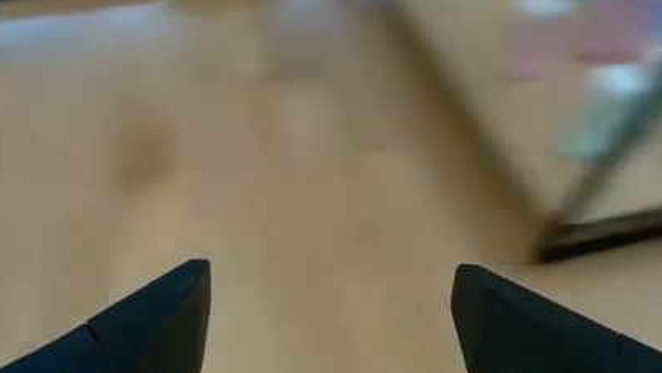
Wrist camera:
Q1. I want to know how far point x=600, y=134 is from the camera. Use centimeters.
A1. Approximately 37.2 centimeters

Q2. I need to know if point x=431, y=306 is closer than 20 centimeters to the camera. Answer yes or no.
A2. No

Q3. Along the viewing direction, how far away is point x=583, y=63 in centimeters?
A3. Approximately 44.9 centimeters

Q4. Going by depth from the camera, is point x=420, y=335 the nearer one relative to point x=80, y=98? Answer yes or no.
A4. Yes

